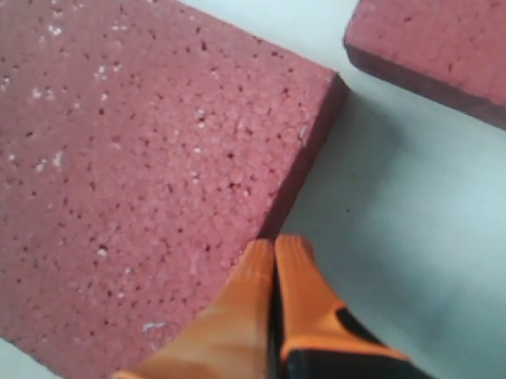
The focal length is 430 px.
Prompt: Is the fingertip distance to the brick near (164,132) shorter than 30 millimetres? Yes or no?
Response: no

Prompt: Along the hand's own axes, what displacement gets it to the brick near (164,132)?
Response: left by 31 millimetres; up by 35 millimetres; forward by 15 millimetres

